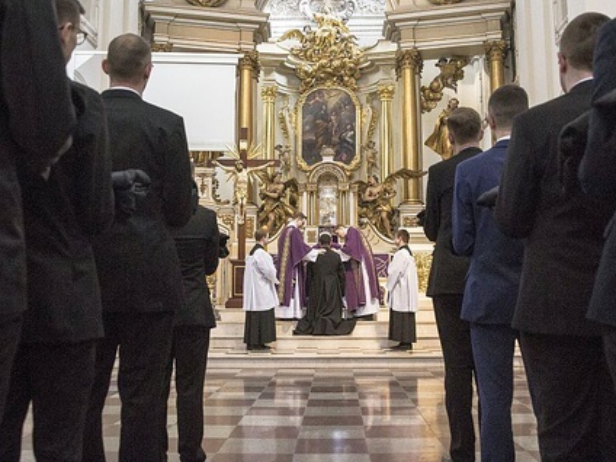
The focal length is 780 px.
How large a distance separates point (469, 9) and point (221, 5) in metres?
5.56

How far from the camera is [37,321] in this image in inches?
75.2

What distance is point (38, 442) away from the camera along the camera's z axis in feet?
6.73

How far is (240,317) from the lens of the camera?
12.6 m

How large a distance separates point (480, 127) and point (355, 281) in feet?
27.7

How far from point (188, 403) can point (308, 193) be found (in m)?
15.2

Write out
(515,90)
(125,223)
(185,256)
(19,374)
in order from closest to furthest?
1. (19,374)
2. (125,223)
3. (515,90)
4. (185,256)

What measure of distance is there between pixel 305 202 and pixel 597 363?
16578 millimetres

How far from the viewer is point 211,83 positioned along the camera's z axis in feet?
50.0

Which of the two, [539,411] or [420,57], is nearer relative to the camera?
[539,411]

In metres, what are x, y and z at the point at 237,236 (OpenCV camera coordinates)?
(-1.29, 0.09, 14.36)

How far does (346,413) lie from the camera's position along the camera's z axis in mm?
5765

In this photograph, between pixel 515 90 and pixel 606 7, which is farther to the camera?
pixel 606 7

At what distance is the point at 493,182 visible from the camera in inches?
125

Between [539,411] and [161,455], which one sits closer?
[539,411]

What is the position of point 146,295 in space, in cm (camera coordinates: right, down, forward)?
(-52, 21, 255)

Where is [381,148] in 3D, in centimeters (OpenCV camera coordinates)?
(183, -205, 1939)

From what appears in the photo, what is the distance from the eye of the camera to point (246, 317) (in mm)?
10909

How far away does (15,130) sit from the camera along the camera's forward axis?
1.53 metres

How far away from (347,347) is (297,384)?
3.16 metres

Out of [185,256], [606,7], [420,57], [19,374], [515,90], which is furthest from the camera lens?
[420,57]

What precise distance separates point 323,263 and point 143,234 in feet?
30.1

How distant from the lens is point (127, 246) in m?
2.54
